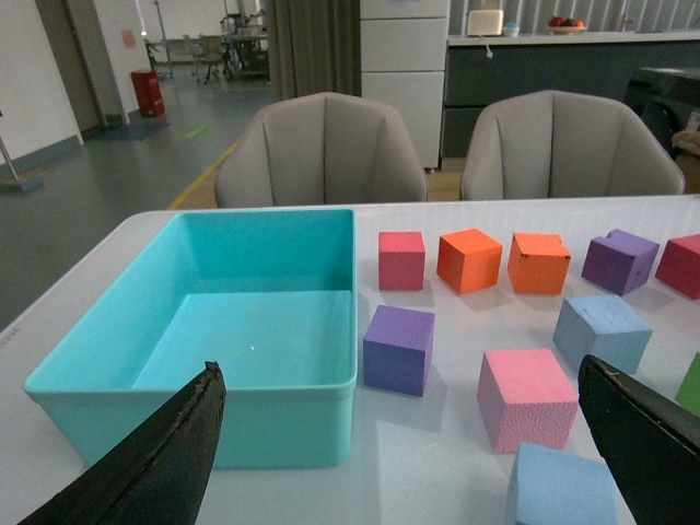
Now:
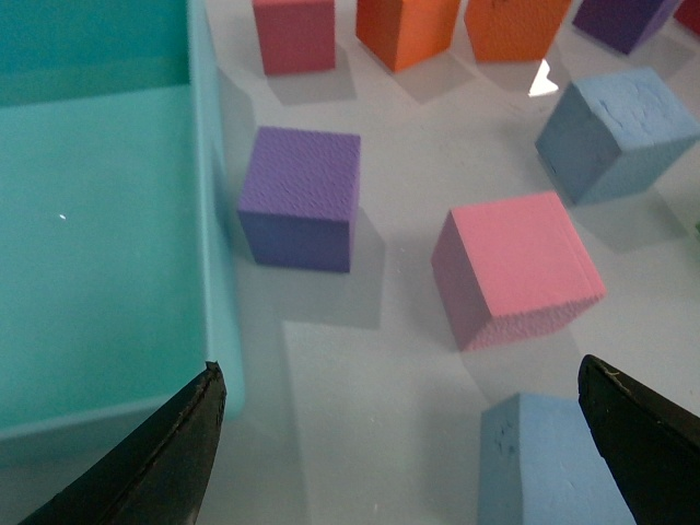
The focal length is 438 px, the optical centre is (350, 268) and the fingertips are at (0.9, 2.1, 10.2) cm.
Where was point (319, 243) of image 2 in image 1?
[406, 368]
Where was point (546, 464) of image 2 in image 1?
[534, 477]
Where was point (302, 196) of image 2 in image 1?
[399, 337]
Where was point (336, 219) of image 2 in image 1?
[417, 349]
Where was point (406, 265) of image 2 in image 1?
[460, 399]
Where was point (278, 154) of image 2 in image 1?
[388, 317]
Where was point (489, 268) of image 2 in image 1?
[505, 379]
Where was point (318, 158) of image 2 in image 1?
[410, 320]
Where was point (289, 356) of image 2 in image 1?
[379, 440]
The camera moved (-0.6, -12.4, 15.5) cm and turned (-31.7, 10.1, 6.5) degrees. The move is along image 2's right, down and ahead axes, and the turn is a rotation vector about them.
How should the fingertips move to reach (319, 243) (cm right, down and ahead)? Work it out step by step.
In image 1: (406, 368)
Lens distortion: small
With the camera's turn undone = (406, 368) rotated by (31.7, -10.1, -6.5) degrees = (324, 116)
Disparity in y = 116 - 243 = -127 px
Pixels from centre = 116 - 268 = -152 px
Depth = (focal length · move down - pixels from centre · move ahead) / disparity = (438 · (-12.4) - (-152) · 15.5) / (-127) = (-5431.2 - (-2356)) / (-127) = -3075.2 / (-127) = 24.2 cm
Right of the camera = (x - centre x) · depth / focal length = (319 - 350) · 24.2 / 438 = -1.7 cm
Down from the camera = (y - centre y) · depth / focal length = (243 - 268) · 24.2 / 438 = -1.4 cm
Offset = (right, down, depth) - fingertips = (-1.7, -1.4, 24.2) - (0.9, 2.1, 10.2) = (-2.6, -3.5, 14.0) cm
Between the fingers? no
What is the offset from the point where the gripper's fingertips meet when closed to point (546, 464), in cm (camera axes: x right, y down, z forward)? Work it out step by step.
In image 1: (534, 477)
Lens distortion: small
With the camera's turn undone = (534, 477) rotated by (31.7, -10.1, -6.5) degrees = (443, 202)
Disparity in y = 202 - 464 = -262 px
Pixels from centre = 202 - 268 = -66 px
Depth = (focal length · move down - pixels from centre · move ahead) / disparity = (438 · (-12.4) - (-66) · 15.5) / (-262) = (-5431.2 - (-1023)) / (-262) = -4408.2 / (-262) = 16.8 cm
Right of the camera = (x - centre x) · depth / focal length = (546 - 350) · 16.8 / 438 = 7.5 cm
Down from the camera = (y - centre y) · depth / focal length = (464 - 268) · 16.8 / 438 = 7.5 cm
Offset = (right, down, depth) - fingertips = (7.5, 7.5, 16.8) - (0.9, 2.1, 10.2) = (6.6, 5.4, 6.6) cm
Between the fingers? no
